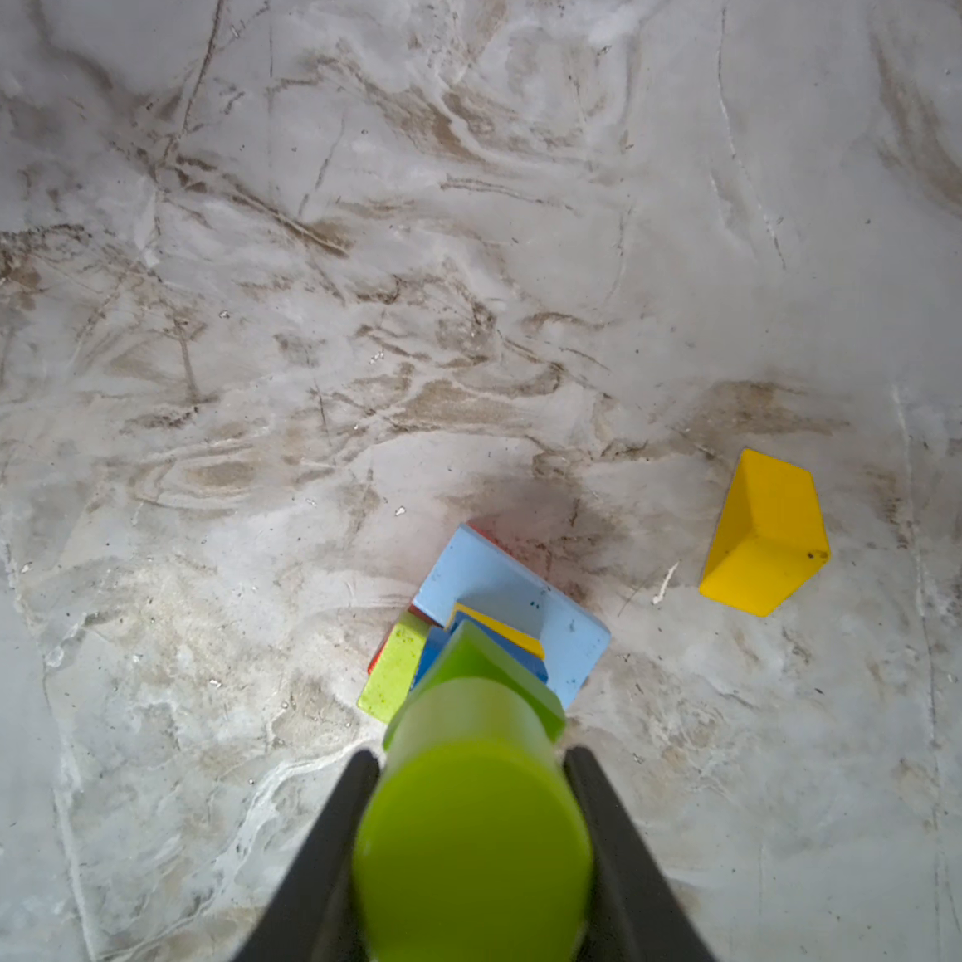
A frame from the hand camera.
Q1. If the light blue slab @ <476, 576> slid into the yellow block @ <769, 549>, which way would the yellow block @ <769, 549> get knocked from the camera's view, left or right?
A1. right

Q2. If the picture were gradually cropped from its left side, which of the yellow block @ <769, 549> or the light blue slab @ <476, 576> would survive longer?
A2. the yellow block

